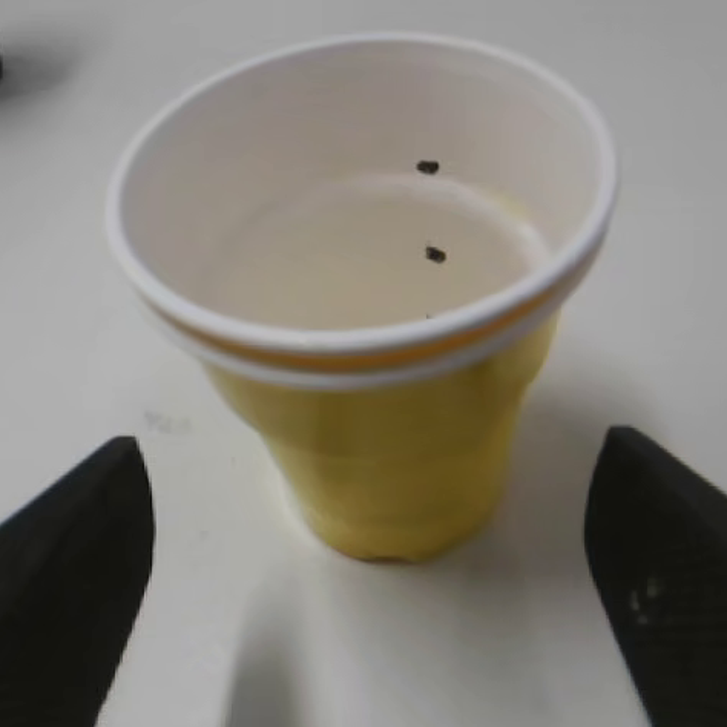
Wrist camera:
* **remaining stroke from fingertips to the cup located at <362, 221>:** 3.6 cm
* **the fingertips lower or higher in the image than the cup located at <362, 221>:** lower
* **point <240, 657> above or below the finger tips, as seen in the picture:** below
